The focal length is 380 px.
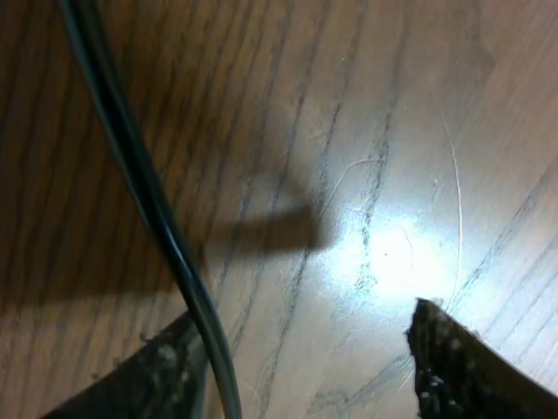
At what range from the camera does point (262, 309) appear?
12.0 cm

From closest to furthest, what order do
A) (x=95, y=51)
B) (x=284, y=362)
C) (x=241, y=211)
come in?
1. (x=95, y=51)
2. (x=241, y=211)
3. (x=284, y=362)

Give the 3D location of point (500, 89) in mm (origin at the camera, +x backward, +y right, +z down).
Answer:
(-113, 69, -38)

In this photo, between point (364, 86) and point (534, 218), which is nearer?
point (364, 86)

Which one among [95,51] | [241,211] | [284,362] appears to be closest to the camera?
[95,51]

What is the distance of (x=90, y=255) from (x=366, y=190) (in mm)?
80

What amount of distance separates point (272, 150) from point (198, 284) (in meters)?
0.044

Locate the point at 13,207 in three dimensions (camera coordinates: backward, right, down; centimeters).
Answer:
(-9.6, -6.5, 0.0)

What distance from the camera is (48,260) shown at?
10.1 cm

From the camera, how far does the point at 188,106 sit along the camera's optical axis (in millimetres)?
96

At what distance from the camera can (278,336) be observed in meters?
0.124

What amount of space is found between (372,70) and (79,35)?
0.072m

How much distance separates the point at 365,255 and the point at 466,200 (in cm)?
4.0

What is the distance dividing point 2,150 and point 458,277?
14.2 centimetres

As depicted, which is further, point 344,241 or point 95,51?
point 344,241

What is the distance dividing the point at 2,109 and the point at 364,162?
0.091 meters

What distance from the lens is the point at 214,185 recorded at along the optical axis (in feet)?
0.342

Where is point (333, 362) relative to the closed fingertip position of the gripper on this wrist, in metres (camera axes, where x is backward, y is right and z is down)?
(-0.038, 0.013, 0.020)

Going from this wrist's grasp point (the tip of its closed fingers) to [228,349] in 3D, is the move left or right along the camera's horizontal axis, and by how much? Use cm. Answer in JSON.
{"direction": "left", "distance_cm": 2.2}

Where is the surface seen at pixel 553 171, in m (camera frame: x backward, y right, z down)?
(-0.128, 0.098, -0.014)

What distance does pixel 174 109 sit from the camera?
96mm

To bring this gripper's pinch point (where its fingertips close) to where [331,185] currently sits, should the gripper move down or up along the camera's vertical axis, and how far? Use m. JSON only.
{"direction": "up", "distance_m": 0.041}

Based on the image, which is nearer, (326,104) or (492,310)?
(326,104)

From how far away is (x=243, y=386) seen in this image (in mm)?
128

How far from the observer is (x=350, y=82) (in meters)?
0.103

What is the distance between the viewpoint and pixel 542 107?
11.8 centimetres

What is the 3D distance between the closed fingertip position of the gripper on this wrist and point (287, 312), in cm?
2.8
